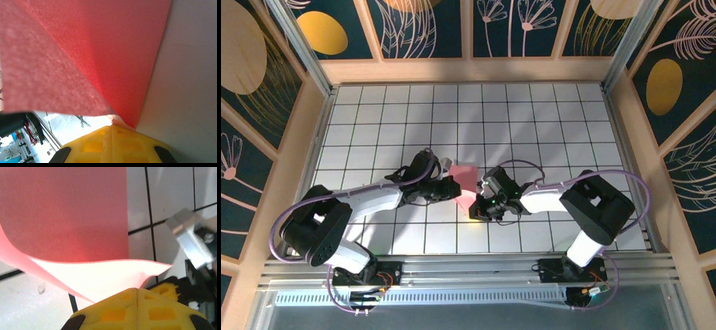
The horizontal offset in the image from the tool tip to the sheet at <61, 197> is 0.05 metres to the left.
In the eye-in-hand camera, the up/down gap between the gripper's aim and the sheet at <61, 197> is 0.05 metres up.
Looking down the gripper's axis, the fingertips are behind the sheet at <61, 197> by 0.05 metres.
